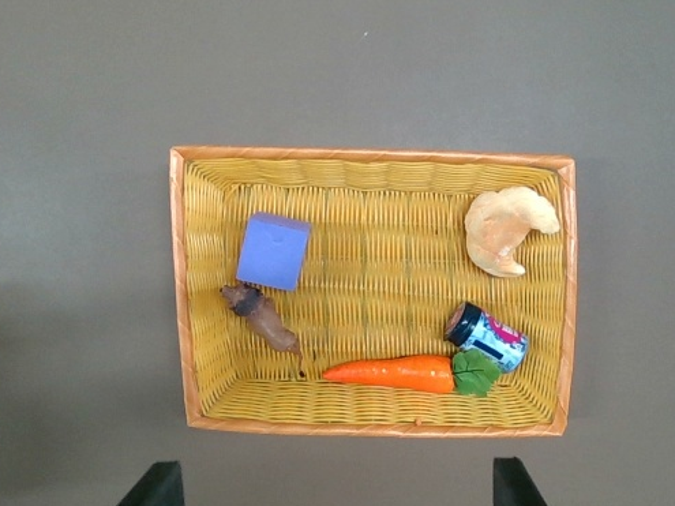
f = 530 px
Report the depth value at the yellow basket at x=389, y=272.
22.8 inches.
Can the hand, opened 32 inches, get around the yellow basket at x=389, y=272?
Yes.
